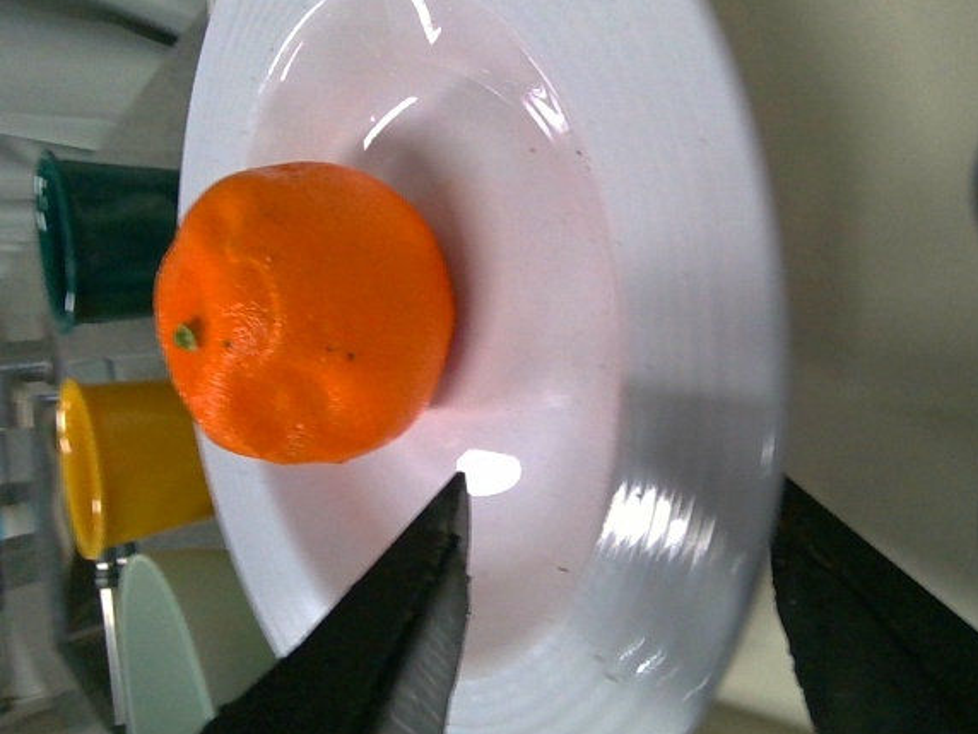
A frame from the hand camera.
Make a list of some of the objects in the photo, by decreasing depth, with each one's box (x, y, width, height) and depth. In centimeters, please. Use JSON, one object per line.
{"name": "dark green cup", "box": [34, 151, 146, 179], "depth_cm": 27.3}
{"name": "yellow cup", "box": [56, 380, 158, 179], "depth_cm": 26.1}

